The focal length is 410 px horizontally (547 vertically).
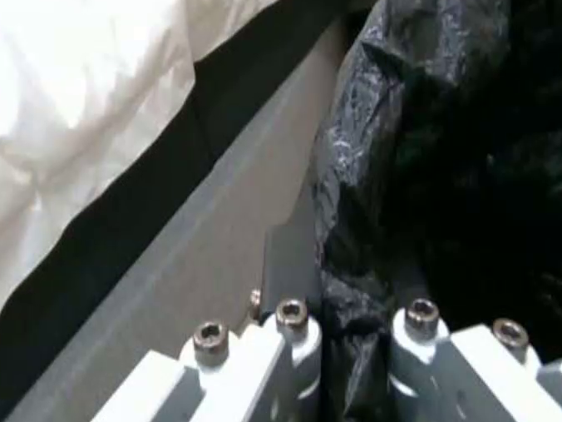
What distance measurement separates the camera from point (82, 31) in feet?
1.253

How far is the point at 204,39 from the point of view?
531 mm

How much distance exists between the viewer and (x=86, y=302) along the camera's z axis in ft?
1.485

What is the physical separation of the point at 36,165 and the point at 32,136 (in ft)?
0.067

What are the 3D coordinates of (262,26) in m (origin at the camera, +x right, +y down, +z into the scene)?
(-0.031, -0.231, 0.683)

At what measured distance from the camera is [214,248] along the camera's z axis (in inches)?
22.82

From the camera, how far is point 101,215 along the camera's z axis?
1.497ft

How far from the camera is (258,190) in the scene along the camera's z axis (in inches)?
26.38

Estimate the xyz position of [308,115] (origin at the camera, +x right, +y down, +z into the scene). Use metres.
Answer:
(0.056, -0.147, 0.835)

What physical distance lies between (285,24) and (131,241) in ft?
1.387

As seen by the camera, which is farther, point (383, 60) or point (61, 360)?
point (61, 360)

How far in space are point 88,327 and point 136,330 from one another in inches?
2.06

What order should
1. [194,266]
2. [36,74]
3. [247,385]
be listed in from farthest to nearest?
1. [194,266]
2. [36,74]
3. [247,385]

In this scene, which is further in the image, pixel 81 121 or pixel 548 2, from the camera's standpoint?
pixel 81 121

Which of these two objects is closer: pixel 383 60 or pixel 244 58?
pixel 383 60

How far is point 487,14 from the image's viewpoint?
0.110m

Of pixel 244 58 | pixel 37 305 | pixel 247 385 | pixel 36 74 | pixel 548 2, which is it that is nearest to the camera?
pixel 247 385

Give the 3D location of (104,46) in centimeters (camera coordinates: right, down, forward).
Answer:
(-17.1, -11.9, 39.7)

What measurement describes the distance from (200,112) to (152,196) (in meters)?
0.118

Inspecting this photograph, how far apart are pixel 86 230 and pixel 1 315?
98 mm

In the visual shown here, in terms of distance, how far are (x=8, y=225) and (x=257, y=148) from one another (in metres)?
0.377

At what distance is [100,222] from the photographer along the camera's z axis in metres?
0.456

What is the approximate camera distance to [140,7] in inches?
16.63
